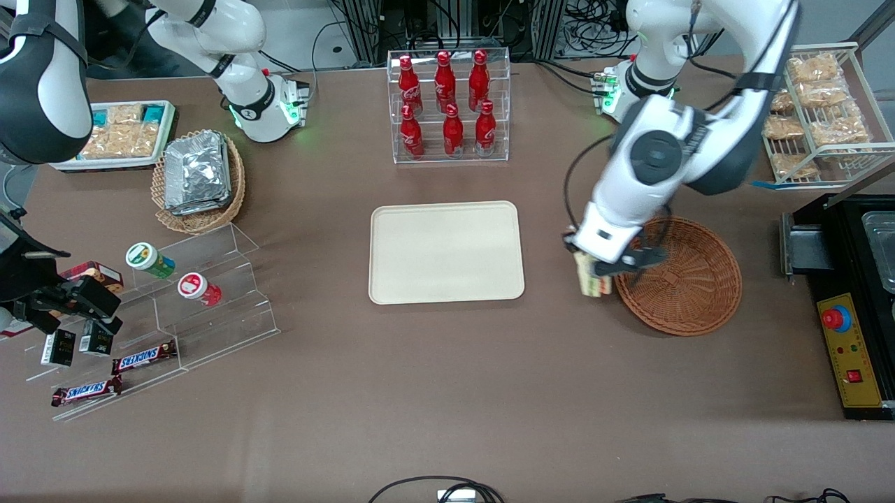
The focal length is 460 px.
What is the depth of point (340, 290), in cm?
112.8
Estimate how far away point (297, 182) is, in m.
1.251
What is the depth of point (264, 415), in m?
1.021
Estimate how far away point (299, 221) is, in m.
1.206
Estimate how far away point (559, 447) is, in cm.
96.8
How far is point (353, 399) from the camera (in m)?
1.025
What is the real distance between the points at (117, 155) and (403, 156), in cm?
77.2
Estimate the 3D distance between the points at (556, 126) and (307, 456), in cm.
103.4
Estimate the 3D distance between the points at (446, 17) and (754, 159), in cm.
180.1
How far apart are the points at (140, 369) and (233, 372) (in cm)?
21.4
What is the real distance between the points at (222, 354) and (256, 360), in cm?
8.5
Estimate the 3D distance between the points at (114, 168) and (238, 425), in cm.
81.7
